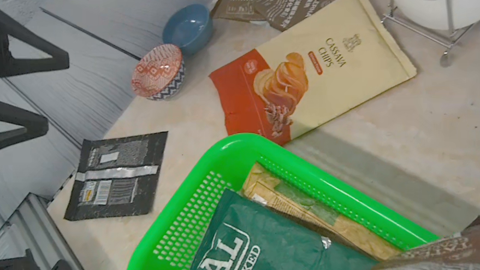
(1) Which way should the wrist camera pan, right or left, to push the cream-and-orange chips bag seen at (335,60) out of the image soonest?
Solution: left
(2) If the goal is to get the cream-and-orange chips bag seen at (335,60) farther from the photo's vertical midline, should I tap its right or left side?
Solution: left
